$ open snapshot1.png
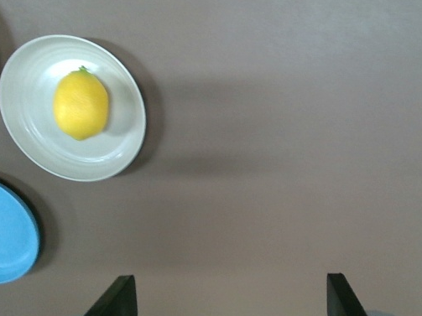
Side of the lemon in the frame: left.
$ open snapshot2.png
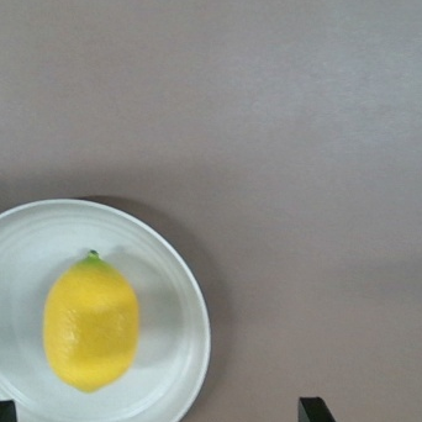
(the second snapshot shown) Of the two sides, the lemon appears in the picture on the left.
